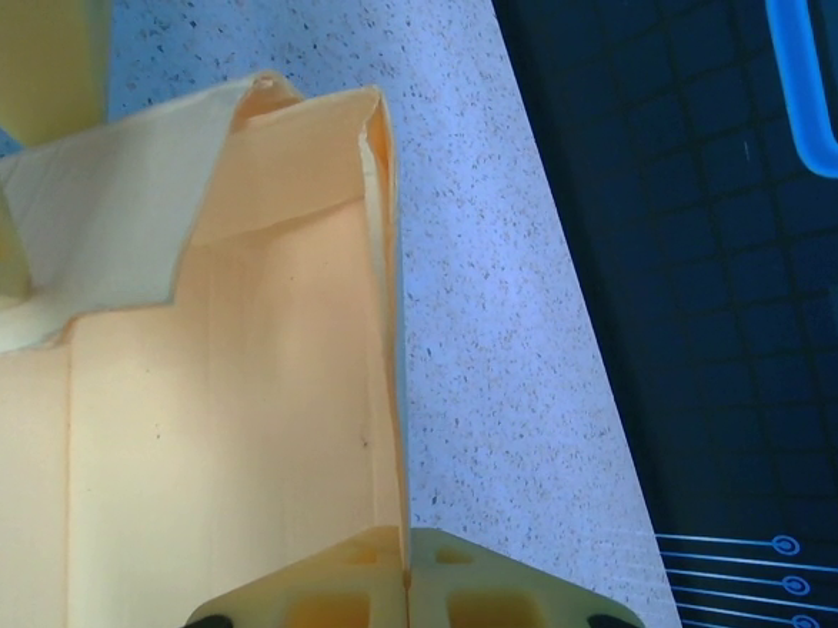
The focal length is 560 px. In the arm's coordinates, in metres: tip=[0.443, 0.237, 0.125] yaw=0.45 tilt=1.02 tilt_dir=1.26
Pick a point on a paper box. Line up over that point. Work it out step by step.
Paper box: at (227, 430)
Spot straight below the gripper: (213, 529)
Gap right in the picture ~ 0.002 m
Gap up in the picture ~ 0.025 m
Picture right, in the arm's axes = (cos(yaw), sin(yaw)) = (cos(0.45), sin(0.45)) = (0.900, 0.435)
Picture up, in the arm's axes = (-sin(yaw), cos(yaw)) = (-0.435, 0.900)
Move = gap right * picture right + gap up * picture up = 0.002 * (0.900, 0.435) + 0.025 * (-0.435, 0.900) = (-0.009, 0.023) m
New position = tip + move = (0.443, 0.237) + (-0.009, 0.023) = (0.434, 0.260) m
Length of the move = sqrt((-0.009)**2 + 0.023**2) = 0.025 m
Lined up before moving (within 0.02 m)? 0.025 >= 0.02, so no
